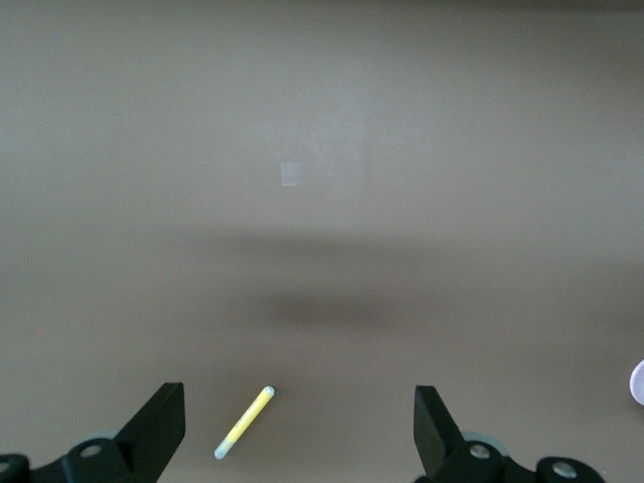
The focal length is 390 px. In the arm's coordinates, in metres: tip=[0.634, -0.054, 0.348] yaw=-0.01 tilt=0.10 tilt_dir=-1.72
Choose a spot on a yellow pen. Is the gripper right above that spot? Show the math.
Yellow pen: at (267, 392)
Going straight down, the gripper lands at: (321, 242)
Error right in the picture ~ -0.079 m
Error up in the picture ~ -0.210 m
Picture right, in the arm's axes = (cos(yaw), sin(yaw)) = (cos(-0.01), sin(-0.01)) = (1.000, -0.010)
Picture up, in the arm's axes = (-sin(yaw), cos(yaw)) = (0.010, 1.000)
Move = error right * picture right + error up * picture up = -0.079 * (1.000, -0.010) + (-0.210) * (0.010, 1.000) = (-0.081, -0.209) m
New position = tip + move = (0.634, -0.054) + (-0.081, -0.209) = (0.553, -0.263) m
Distance to move = sqrt((-0.081)**2 + (-0.209)**2) = 0.224 m
Lined up (within 0.02 m)? 0.224 >= 0.02, so no
